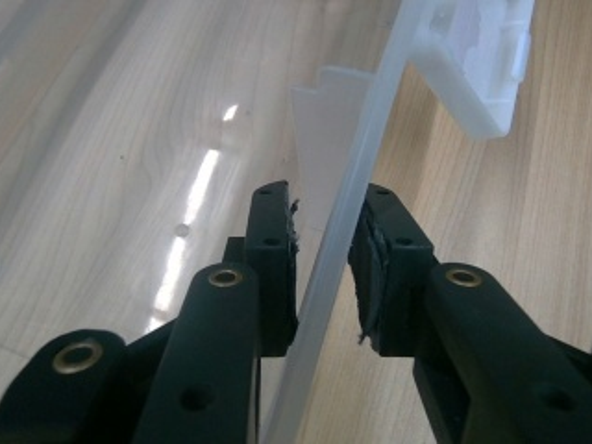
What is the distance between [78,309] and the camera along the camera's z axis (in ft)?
0.559

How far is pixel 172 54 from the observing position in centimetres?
21.7

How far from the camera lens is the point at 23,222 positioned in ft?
0.612

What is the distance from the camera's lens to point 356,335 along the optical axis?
0.527 feet

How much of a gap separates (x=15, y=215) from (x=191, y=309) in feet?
0.559

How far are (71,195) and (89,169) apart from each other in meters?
0.015

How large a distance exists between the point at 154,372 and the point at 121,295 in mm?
119

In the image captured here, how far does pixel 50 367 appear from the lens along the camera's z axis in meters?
0.056

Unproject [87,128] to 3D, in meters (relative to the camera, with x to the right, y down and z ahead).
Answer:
(-0.107, -0.048, 0.203)

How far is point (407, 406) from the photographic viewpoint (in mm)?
151

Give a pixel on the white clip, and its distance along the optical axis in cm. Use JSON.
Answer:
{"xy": [476, 65], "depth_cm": 12.5}

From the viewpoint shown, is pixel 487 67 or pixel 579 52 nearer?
pixel 487 67

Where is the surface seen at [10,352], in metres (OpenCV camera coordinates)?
(-0.120, 0.055, 0.166)

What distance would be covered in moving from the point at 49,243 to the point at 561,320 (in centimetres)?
22.1

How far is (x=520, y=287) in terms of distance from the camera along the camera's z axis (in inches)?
6.45

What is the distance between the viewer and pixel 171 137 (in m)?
0.198

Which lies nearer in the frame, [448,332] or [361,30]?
[448,332]

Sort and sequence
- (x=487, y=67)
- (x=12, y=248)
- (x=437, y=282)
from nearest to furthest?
(x=437, y=282)
(x=487, y=67)
(x=12, y=248)
